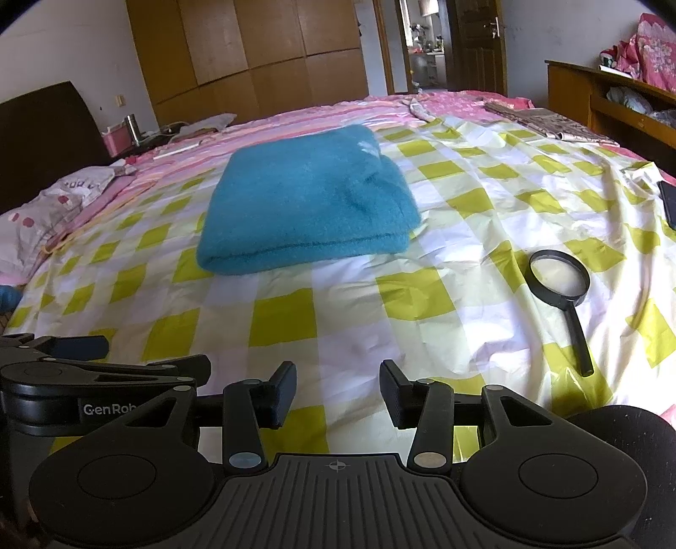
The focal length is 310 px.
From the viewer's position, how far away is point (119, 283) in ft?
1.16

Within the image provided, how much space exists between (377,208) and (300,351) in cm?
14.0

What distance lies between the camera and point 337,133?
1.289ft

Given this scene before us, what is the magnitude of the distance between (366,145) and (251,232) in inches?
6.71

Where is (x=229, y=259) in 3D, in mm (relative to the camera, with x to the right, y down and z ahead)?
(-108, -32, 299)

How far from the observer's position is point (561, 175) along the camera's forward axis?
0.38m

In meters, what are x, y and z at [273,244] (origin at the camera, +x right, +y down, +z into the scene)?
(-0.061, -0.044, 0.289)

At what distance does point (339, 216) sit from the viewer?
0.933 feet

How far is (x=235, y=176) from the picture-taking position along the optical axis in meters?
0.35

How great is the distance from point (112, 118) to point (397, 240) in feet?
7.10

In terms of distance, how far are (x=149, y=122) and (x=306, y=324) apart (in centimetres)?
257.0

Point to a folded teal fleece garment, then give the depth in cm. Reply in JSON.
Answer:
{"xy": [309, 199], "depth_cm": 30.2}

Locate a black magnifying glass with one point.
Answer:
(558,279)

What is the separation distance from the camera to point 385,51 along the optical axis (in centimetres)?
224.2

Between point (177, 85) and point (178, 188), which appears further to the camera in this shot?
point (177, 85)

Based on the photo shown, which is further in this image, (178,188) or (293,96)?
(293,96)

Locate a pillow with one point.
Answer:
[64,199]

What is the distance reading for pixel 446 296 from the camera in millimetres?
246

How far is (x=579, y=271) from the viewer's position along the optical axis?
0.748 ft

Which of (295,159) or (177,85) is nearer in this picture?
(295,159)
